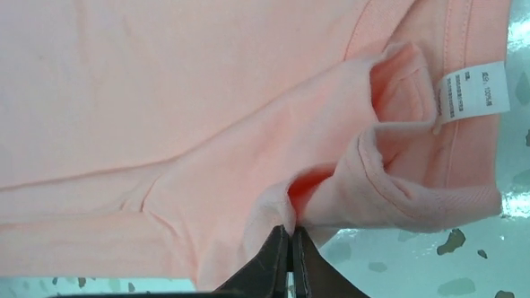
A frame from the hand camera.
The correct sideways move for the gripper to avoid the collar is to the left.
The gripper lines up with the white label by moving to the right.
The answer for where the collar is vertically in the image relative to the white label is down.
